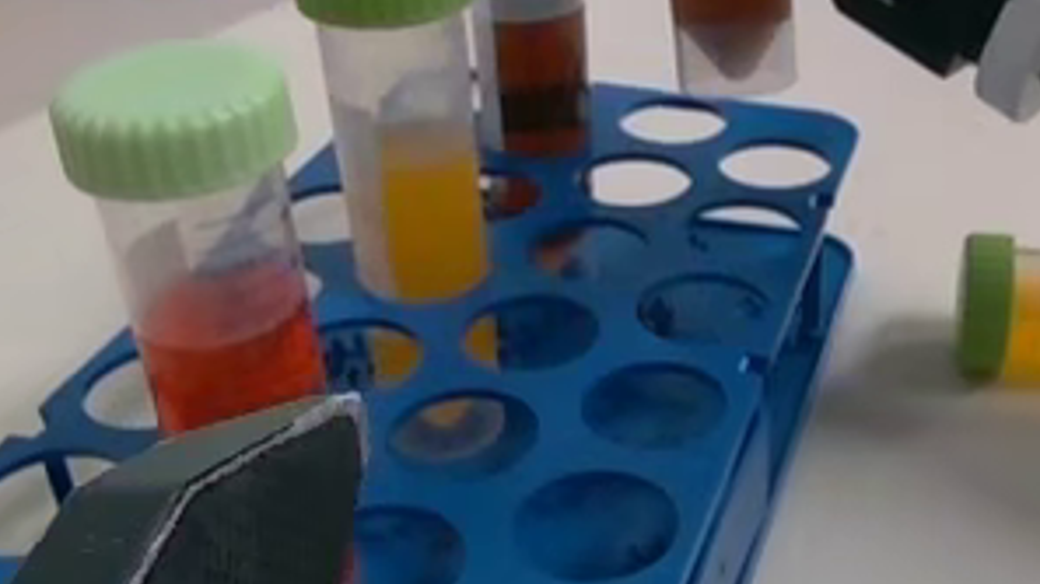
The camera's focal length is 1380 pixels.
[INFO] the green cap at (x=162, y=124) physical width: 32 mm
